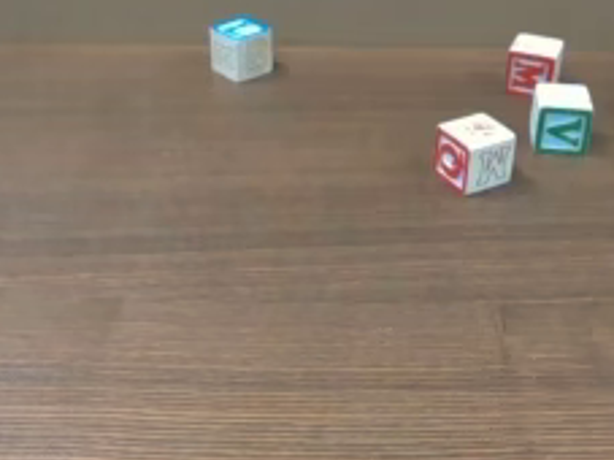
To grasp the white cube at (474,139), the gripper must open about 1.5 inches.
